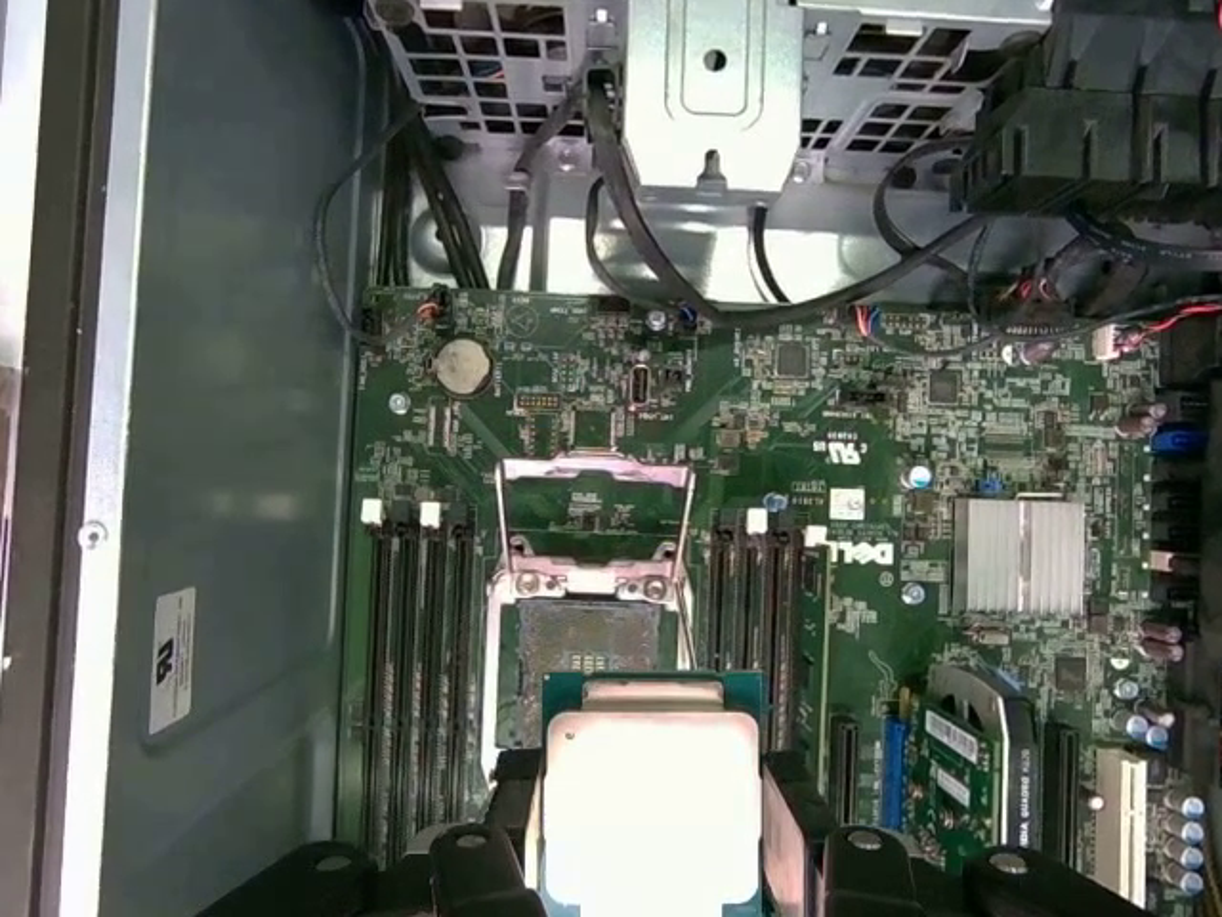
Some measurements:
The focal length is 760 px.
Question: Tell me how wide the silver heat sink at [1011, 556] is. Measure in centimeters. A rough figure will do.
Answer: 5 cm wide.

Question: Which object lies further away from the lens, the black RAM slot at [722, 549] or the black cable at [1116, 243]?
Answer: It's the black RAM slot.

